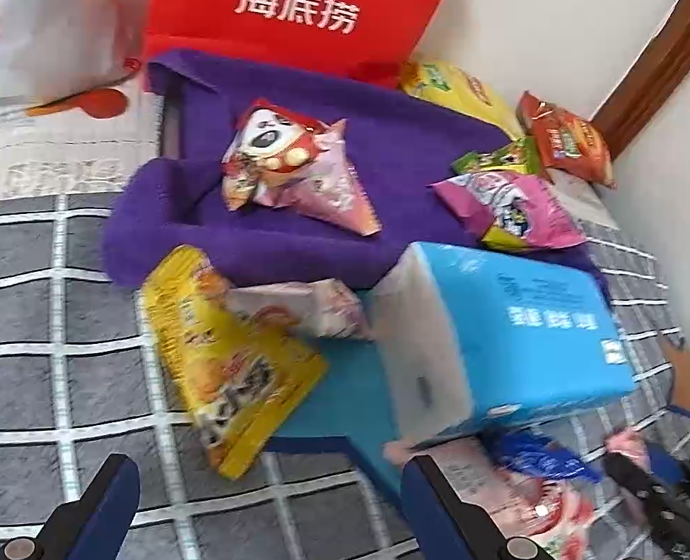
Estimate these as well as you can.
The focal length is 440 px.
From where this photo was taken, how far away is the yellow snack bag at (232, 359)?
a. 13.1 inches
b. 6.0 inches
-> b
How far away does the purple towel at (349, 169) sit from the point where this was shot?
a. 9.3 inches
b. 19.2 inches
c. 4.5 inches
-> a
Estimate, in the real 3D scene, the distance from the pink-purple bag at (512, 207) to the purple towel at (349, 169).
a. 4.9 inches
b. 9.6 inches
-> a
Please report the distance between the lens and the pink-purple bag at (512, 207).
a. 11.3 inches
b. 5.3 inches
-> a
